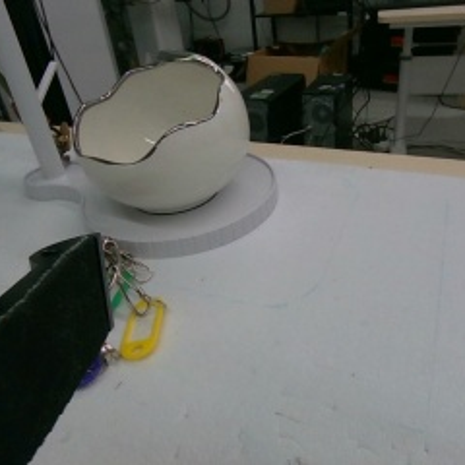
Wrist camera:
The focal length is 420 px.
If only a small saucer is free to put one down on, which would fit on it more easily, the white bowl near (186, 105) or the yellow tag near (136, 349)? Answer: The yellow tag
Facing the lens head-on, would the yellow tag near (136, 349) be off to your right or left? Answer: Right
